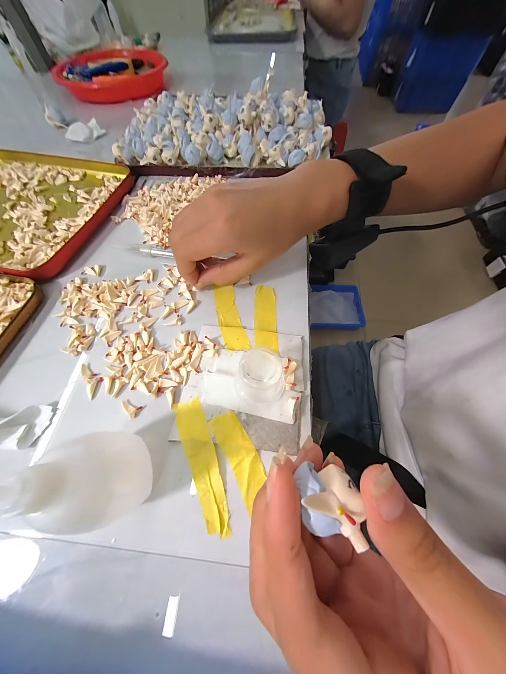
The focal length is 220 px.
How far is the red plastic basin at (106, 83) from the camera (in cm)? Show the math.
Endpoints: (50, 72), (167, 67)
Actual span ≈ 24.3 cm
Span in the image = √((167 - 50)² + (72 - 67)²) = 117 px
Distance = focal length · actual span / span in the image = 220 · 24.3 / 117 = 45.7 cm
